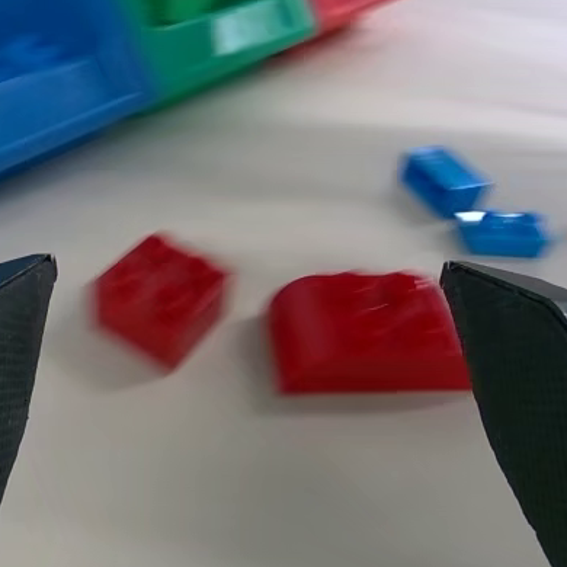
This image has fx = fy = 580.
[request] Measure longest side of the small blue block at [438, 178]. No need to be exact.
[reply] It's about 4 centimetres long.
[request] how far away is the red block at [348, 333] from the camera in this shot
No need to be exact.
[reply] 16 centimetres, roughly.
[request] At what distance from the camera does the small blue block at [438, 178] appear? No need to be exact.
[reply] It's 23 centimetres away.
